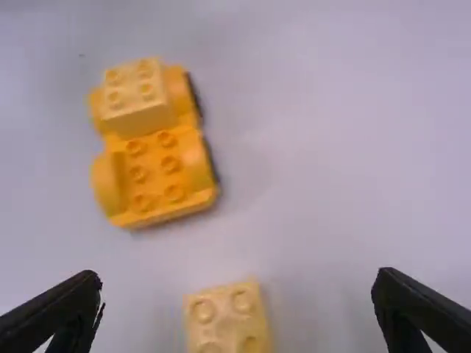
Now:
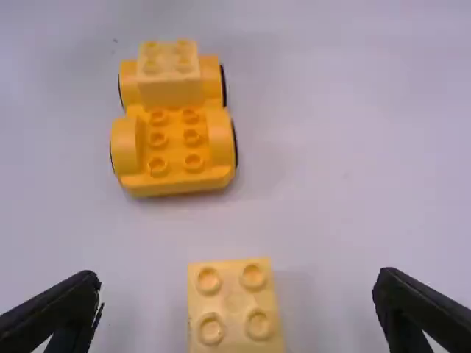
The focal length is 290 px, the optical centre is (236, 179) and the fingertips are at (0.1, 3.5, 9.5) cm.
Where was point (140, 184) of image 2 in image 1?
[126, 221]
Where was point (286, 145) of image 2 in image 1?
[270, 144]
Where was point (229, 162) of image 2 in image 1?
[209, 185]
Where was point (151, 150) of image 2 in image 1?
[132, 184]
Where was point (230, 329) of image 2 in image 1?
[226, 350]
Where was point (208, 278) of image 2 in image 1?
[202, 307]
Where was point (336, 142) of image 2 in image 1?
[322, 131]
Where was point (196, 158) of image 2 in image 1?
[174, 188]
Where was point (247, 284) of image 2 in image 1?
[238, 309]
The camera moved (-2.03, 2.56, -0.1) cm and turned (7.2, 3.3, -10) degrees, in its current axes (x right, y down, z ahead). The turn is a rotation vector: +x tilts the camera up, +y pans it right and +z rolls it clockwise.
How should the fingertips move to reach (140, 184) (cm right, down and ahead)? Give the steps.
In image 1: (126, 221)
Lens distortion: small
Corrected for the turn = (126, 221) rotated by (-7.2, -3.3, 10) degrees = (95, 238)
Disparity in y = 238 - 184 = 54 px
Pixels from centre = 238 - 179 = 59 px
Depth = (focal length * move down - pixels from centre * move ahead) / disparity = (290 * 2.56 - 59 * (-0.1)) / 54 = (742.4 - (-5.9)) / 54 = 748.3 / 54 = 13.9 cm
Right of the camera = (x - centre x) * depth / focal length = (140 - 236) * 13.9 / 290 = -4.6 cm
Down from the camera = (y - centre y) * depth / focal length = (184 - 179) * 13.9 / 290 = 0.2 cm
Offset = (right, down, depth) - fingertips = (-4.6, 0.2, 13.9) - (0.1, 3.5, 9.5) = (-4.7, -3.3, 4.4) cm
Between the fingers? no
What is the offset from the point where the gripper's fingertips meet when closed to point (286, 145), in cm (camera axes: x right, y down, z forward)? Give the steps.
In image 1: (270, 144)
Lens distortion: small
Corrected for the turn = (270, 144) rotated by (-7.2, -3.3, 10) degrees = (255, 185)
Disparity in y = 185 - 145 = 40 px
Pixels from centre = 185 - 179 = 6 px
Depth = (focal length * move down - pixels from centre * move ahead) / disparity = (290 * 2.56 - 6 * (-0.1)) / 40 = (742.4 - (-0.6)) / 40 = 743 / 40 = 18.6 cm
Right of the camera = (x - centre x) * depth / focal length = (286 - 236) * 18.6 / 290 = 3.2 cm
Down from the camera = (y - centre y) * depth / focal length = (145 - 179) * 18.6 / 290 = -2.2 cm
Offset = (right, down, depth) - fingertips = (3.2, -2.2, 18.6) - (0.1, 3.5, 9.5) = (3.1, -5.7, 9.1) cm
Between the fingers? no
